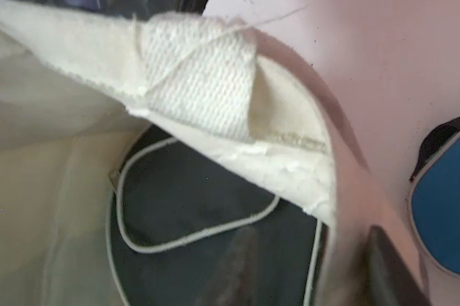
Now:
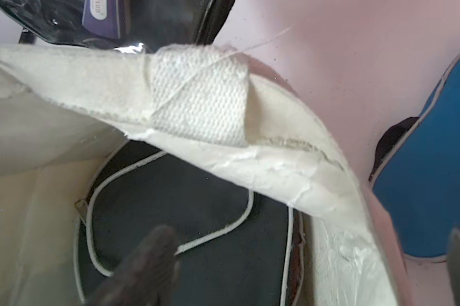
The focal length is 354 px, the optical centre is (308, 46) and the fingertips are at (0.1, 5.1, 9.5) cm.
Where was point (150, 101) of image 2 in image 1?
[144, 77]
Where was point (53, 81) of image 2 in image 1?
[45, 44]
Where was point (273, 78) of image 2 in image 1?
[290, 63]
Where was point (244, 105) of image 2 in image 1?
[249, 94]
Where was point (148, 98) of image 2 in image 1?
[142, 74]
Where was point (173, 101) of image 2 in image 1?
[169, 81]
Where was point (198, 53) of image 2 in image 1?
[197, 26]
